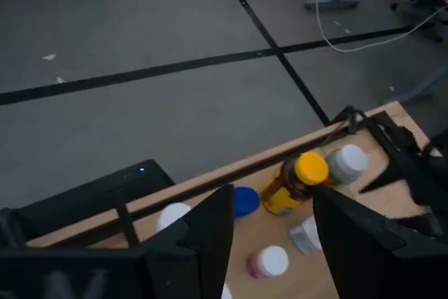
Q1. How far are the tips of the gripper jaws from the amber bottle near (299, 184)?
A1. 28.5cm.

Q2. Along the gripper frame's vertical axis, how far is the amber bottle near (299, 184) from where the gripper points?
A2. 12.1cm down.

